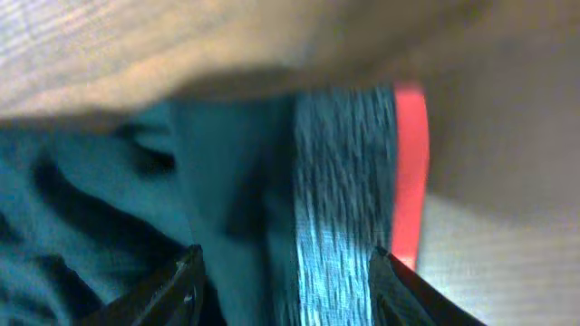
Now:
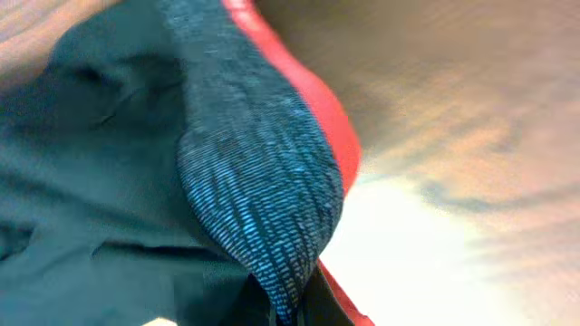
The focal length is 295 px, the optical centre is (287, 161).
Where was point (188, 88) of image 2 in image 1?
[302, 227]
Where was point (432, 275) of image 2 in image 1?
out of view
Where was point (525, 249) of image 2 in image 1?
out of view
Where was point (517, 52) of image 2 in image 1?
out of view
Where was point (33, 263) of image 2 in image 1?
out of view
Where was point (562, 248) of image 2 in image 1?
out of view
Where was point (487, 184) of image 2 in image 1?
out of view
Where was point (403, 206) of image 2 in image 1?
out of view
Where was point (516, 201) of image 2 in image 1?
out of view
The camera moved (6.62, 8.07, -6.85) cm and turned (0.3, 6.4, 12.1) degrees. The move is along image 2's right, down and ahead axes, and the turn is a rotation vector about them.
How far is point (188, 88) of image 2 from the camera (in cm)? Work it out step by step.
Same point in image 1: (302, 227)
Lens distortion: small
Without the rotation = (302, 227) rotated by (-0.3, -6.4, -12.1) degrees = (283, 227)
Shift in y = 227 - 88 = 139 px
Pixels from centre = 227 - 161 = 66 px
Depth = (focal length * move down - pixels from centre * move ahead) / shift = (295 * 8.07 - 66 * (-6.85)) / 139 = (2380.65 - (-452.1)) / 139 = 2832.75 / 139 = 20.4 cm
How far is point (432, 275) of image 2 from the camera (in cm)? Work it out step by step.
Same point in image 1: out of view, so can't triangulate
Depth ~ 21.0 cm
